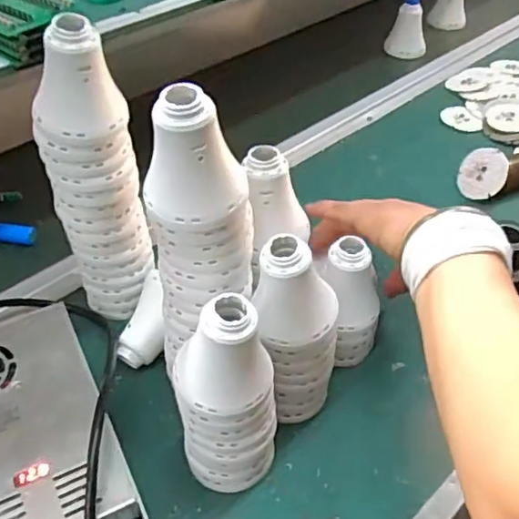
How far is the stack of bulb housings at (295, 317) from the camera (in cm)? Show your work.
Opposite edges: (274, 234), (313, 417)
Real size ≈ 14.0 cm
Apparent size = √((313 - 274)² + (417 - 234)²) = 187 px
Focal length ≈ 620 px
Distance = focal length × real size / apparent size = 620 × 14.0 / 187 = 46.4 cm
